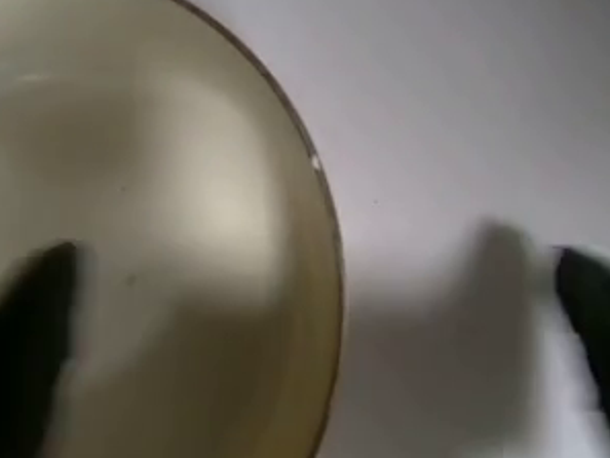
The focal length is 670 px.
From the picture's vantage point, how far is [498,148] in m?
0.178

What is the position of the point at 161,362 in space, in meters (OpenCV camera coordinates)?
(-0.037, 0.034, 0.168)

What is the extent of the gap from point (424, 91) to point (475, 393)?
79 mm

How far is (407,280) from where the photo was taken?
173 mm

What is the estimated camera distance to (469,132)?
179mm

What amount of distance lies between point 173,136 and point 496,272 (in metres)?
0.090

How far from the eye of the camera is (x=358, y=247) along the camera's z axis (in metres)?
0.176

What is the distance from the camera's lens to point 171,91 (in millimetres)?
178

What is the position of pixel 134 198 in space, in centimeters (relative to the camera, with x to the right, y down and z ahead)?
(-4.6, -0.8, 18.0)

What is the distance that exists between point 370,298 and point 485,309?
0.029 m

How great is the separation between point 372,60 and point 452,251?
0.184ft

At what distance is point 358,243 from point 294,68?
0.051 m

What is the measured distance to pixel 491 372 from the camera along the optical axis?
16.5 cm

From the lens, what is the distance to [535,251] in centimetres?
17.1

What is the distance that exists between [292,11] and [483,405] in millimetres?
117

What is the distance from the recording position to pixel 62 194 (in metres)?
0.182

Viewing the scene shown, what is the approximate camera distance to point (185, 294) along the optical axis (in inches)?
6.78

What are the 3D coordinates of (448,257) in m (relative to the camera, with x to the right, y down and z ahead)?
(0.036, 0.007, 0.173)
